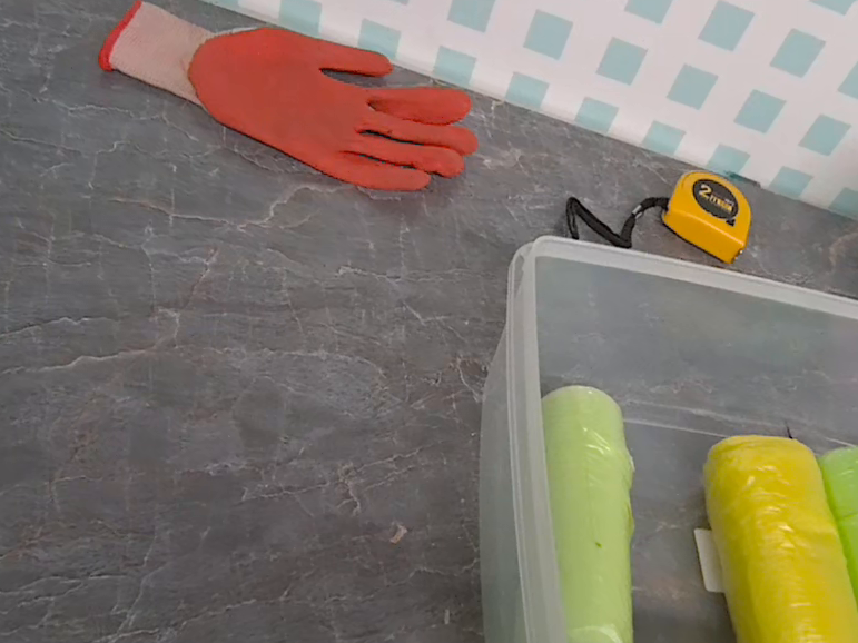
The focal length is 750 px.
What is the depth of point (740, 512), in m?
0.346
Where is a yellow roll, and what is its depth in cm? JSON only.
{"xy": [770, 517], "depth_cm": 33.9}
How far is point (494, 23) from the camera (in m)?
0.561
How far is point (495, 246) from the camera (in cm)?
46.5
